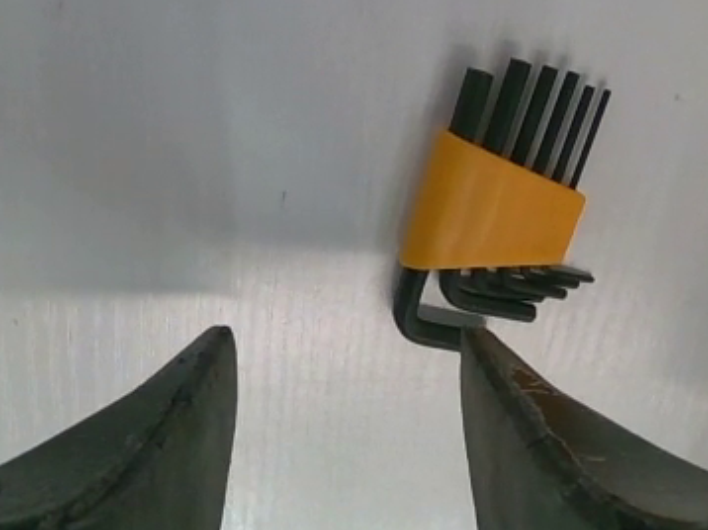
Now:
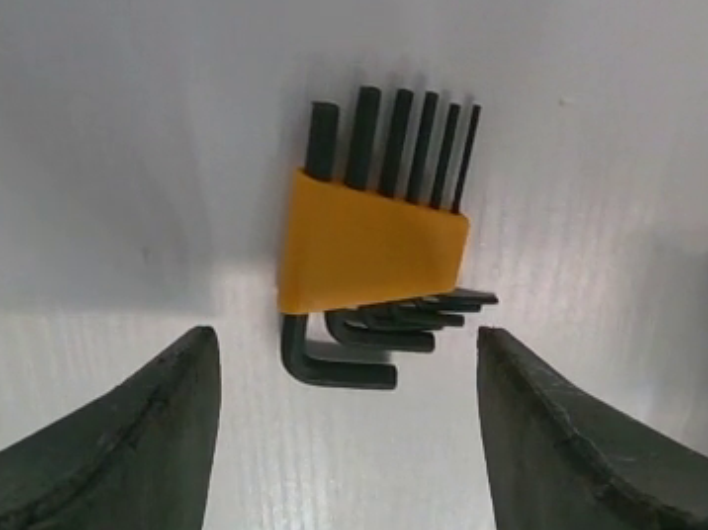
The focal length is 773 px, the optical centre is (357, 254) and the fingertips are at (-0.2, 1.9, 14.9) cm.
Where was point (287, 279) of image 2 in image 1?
[418, 234]
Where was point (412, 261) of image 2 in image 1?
[529, 230]
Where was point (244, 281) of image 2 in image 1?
[371, 236]
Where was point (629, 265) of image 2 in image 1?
out of view
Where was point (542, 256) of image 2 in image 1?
[639, 240]
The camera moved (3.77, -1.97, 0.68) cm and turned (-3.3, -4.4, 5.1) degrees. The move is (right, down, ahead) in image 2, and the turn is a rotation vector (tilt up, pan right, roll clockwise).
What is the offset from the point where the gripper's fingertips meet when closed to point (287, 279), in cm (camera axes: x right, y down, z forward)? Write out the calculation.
Match in image 1: (418, 234)
Lens distortion: small
Without the rotation = (418, 234) rotated by (3.3, 4.4, -5.1) degrees = (474, 181)
Shift in x = 474 - 287 = 187 px
Pixels from centre = 474 - 357 = 117 px
Depth = (focal length * move right - pixels from centre * move ahead) / shift = (773 * 3.77 - 117 * 0.68) / 187 = (2914.21 - 79.56) / 187 = 2834.65 / 187 = 15.2 cm
Right of the camera = (x - centre x) * depth / focal length = (287 - 357) * 15.2 / 773 = -1.4 cm
Down from the camera = (y - centre y) * depth / focal length = (279 - 254) * 15.2 / 773 = 0.5 cm
From the fingertips = (right, down, depth) - fingertips = (-1.4, 0.5, 15.2) - (-0.2, 1.9, 14.9) = (-1.2, -1.4, 0.3) cm
Would the fingertips close on that exact spot? maybe
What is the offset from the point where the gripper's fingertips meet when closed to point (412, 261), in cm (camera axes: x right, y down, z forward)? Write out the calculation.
Match in image 1: (529, 230)
Lens distortion: small
Without the rotation = (529, 230) rotated by (3.3, 4.4, -5.1) degrees = (588, 166)
Shift in x = 588 - 412 = 176 px
Pixels from centre = 588 - 357 = 231 px
Depth = (focal length * move right - pixels from centre * move ahead) / shift = (773 * 3.77 - 231 * 0.68) / 176 = (2914.21 - 157.08) / 176 = 2757.13 / 176 = 15.7 cm
Right of the camera = (x - centre x) * depth / focal length = (412 - 357) * 15.7 / 773 = 1.1 cm
Down from the camera = (y - centre y) * depth / focal length = (261 - 254) * 15.7 / 773 = 0.1 cm
From the fingertips = (right, down, depth) - fingertips = (1.1, 0.1, 15.7) - (-0.2, 1.9, 14.9) = (1.3, -1.8, 0.8) cm
Would the fingertips close on that exact spot? no
